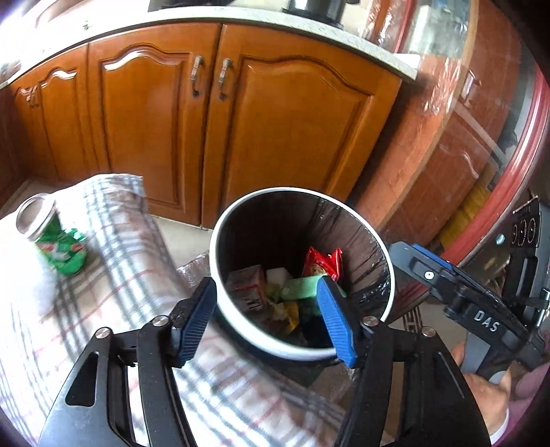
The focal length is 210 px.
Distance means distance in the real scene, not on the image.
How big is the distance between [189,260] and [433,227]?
81.8 cm

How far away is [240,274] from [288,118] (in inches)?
15.73

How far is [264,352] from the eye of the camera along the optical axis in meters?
0.16

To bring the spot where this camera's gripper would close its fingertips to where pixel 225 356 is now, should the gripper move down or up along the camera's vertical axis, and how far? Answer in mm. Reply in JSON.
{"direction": "down", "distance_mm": 66}

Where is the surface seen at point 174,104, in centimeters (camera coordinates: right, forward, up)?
(-23.9, 46.1, 32.2)

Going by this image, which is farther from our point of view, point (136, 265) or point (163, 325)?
point (136, 265)

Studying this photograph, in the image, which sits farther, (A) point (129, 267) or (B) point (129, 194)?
(B) point (129, 194)

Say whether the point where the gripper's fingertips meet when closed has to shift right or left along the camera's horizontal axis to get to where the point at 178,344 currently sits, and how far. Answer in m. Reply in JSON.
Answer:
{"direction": "left", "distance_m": 0.031}

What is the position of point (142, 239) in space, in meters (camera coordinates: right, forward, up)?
(-0.128, 0.197, -0.014)

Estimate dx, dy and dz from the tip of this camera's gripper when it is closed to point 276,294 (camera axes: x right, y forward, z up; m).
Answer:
(0.016, 0.150, -0.059)

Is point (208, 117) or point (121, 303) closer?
point (121, 303)

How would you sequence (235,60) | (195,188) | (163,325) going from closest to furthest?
(163,325)
(235,60)
(195,188)

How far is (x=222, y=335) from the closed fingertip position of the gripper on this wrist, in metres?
0.07

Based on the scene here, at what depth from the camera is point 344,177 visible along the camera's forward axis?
1.872 ft

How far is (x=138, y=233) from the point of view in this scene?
0.20 metres

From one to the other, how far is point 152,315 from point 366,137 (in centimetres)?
57.4

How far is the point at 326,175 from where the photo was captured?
580 mm

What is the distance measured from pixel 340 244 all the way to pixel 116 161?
0.75m

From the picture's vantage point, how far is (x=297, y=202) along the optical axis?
10.90 inches

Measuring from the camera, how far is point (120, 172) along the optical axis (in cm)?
63.2

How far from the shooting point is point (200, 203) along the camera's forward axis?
0.70m

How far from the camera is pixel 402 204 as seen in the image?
0.45 meters

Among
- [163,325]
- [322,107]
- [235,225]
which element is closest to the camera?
[163,325]

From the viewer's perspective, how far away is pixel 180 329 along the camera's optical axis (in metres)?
0.07

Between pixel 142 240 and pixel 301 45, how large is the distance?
19.16 inches

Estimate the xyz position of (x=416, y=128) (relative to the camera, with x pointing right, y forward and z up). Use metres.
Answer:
(0.389, 0.395, 0.250)

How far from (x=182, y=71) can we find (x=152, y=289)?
1.677 feet
